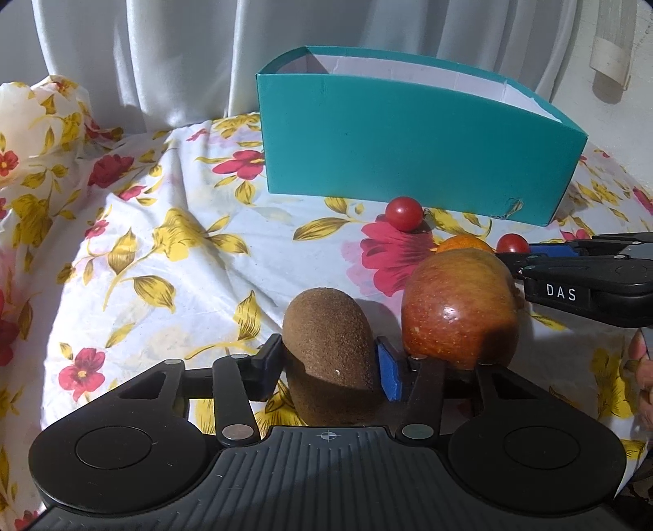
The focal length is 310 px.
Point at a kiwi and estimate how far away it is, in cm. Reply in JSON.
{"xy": [332, 369], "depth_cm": 11.7}
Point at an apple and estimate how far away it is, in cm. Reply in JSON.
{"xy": [461, 303], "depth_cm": 10.6}
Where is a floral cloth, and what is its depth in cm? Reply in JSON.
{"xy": [143, 249], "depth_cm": 21.8}
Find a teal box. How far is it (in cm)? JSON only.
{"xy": [354, 122], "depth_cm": 20.9}
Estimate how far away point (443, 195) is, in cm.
24.6
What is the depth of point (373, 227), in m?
0.237
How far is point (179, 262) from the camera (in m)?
0.203
